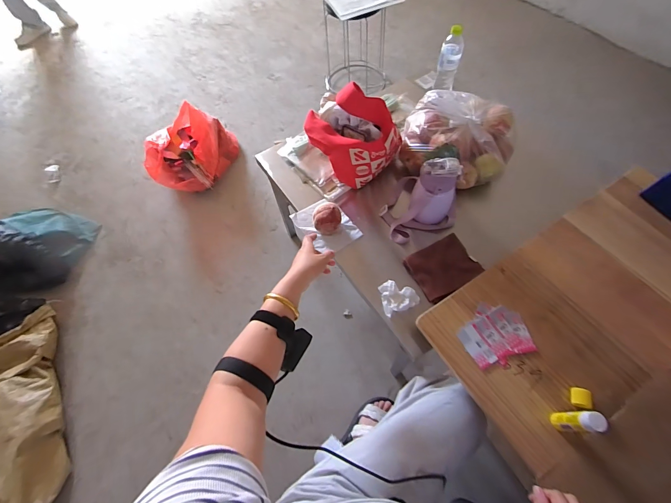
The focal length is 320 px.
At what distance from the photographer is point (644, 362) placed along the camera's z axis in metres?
0.608

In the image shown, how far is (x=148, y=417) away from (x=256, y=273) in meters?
0.660

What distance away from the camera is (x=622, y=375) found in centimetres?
60.4

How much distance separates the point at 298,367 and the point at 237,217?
720 millimetres

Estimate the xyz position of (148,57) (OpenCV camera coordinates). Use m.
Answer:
(-1.212, -1.260, 2.071)

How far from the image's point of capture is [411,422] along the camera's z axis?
59.1 cm

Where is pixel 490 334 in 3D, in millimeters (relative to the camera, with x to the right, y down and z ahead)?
(322, 171, 661)

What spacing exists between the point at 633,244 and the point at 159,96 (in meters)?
2.327

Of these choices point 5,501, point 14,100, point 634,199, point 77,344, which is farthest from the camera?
point 14,100

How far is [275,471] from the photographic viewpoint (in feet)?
3.148

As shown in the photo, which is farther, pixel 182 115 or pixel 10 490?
pixel 182 115

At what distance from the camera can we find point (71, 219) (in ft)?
5.017

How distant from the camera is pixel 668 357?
605 mm

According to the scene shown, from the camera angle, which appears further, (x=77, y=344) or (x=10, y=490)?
(x=77, y=344)

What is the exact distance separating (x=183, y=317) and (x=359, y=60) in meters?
1.625

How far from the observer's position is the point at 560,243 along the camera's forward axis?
75.2 centimetres

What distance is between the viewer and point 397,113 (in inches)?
40.98

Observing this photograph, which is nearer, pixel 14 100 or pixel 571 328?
pixel 571 328

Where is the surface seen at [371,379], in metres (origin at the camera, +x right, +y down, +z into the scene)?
(0.126, 0.450, 1.121)

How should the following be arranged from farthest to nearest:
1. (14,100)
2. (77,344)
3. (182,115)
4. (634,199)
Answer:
(14,100), (182,115), (77,344), (634,199)

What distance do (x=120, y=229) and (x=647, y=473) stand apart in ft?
6.224

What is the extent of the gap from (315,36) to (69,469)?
7.953 feet

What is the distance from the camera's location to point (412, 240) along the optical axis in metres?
0.901
